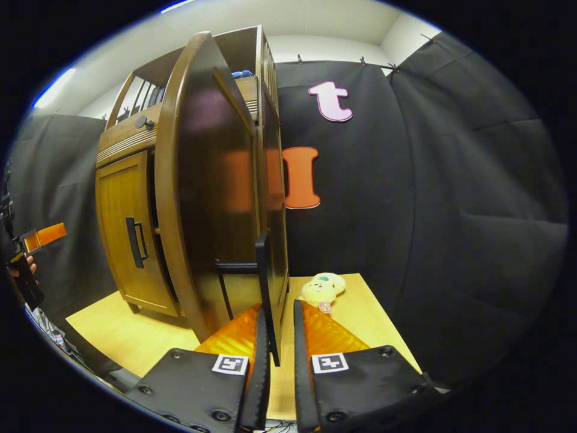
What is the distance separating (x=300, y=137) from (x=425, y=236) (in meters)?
0.818

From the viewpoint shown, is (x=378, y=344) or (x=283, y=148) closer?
(x=378, y=344)

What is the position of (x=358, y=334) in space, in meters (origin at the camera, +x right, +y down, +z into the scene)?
(0.209, 0.385, 0.434)

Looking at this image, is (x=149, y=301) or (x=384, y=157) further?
(x=384, y=157)

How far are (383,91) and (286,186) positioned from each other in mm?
848

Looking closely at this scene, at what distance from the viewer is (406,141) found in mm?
793

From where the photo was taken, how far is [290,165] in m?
0.894

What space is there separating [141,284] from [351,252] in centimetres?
92.2

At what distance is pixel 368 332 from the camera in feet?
1.422

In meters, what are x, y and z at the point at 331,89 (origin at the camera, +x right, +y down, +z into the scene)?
(0.240, -0.774, 0.811)

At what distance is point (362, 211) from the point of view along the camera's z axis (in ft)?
2.938

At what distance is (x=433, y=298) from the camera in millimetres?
668

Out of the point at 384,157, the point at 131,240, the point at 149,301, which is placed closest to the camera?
the point at 131,240

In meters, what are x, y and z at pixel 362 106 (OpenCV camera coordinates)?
(0.395, -0.661, 0.810)

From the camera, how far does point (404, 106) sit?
2.404 ft

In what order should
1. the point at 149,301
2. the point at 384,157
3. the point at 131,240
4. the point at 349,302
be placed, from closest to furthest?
the point at 131,240
the point at 149,301
the point at 349,302
the point at 384,157

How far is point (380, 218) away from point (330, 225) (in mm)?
261

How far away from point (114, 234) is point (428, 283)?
4.242ft

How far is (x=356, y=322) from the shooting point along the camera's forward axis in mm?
504

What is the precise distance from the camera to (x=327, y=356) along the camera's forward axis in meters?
0.061

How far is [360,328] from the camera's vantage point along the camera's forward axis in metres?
0.463

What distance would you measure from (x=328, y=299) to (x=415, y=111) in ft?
3.527
